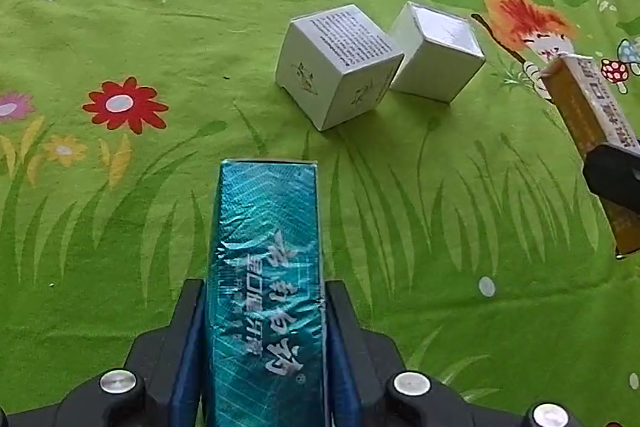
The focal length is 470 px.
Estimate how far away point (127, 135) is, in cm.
20.5
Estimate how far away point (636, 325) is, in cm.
19.9
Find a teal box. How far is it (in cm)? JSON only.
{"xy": [267, 390], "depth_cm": 9.0}
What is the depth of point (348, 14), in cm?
21.9
